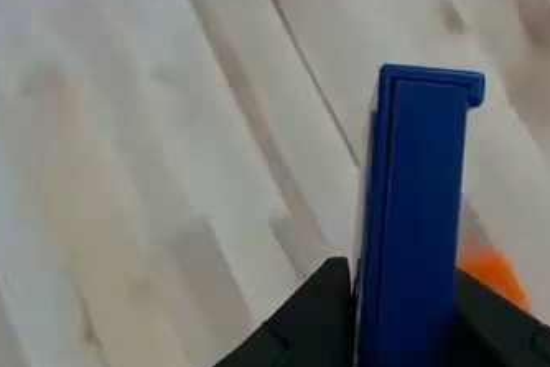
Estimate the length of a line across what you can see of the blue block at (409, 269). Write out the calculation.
True size: about 1.6 cm
Edges: (357, 265), (455, 273)
Apparent size = sqrt((455 - 357)^2 + (273 - 265)^2) = 98 px
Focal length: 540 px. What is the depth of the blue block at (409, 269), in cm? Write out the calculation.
Distance = focal length * true size / apparent size = 540 * 1.6 / 98 = 8.8 cm
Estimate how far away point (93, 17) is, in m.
0.328
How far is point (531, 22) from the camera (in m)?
0.290
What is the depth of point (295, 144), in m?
0.301
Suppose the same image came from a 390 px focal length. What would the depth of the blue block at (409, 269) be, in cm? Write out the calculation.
Distance = focal length * true size / apparent size = 390 * 1.6 / 98 = 6.4 cm
